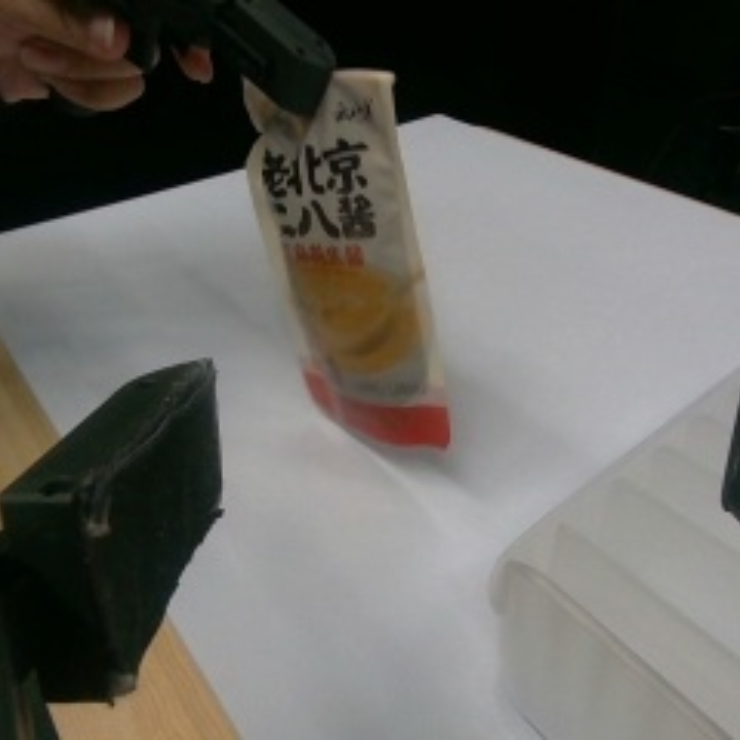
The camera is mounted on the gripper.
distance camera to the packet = 25 cm
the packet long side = 14 cm
